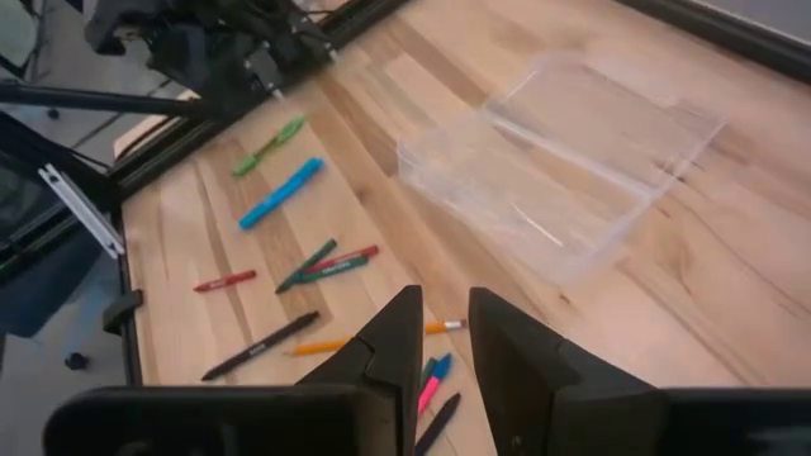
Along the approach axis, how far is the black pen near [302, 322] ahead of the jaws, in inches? 10.6
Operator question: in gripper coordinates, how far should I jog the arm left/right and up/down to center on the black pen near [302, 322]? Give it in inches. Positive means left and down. 4.7, 7.1
